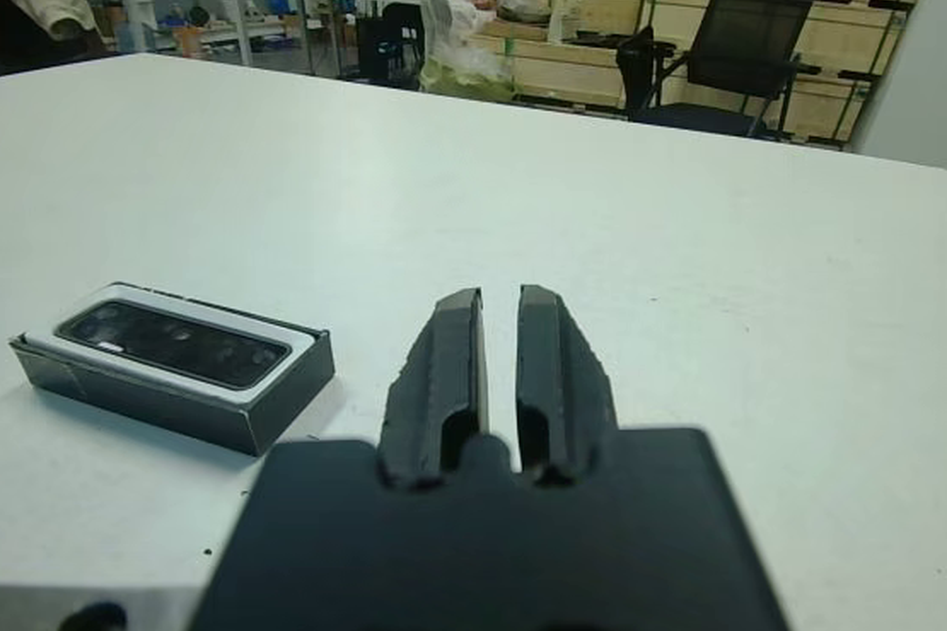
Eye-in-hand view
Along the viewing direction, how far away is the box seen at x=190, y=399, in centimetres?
around 16.9 centimetres
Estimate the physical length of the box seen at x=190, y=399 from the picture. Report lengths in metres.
around 0.106 metres
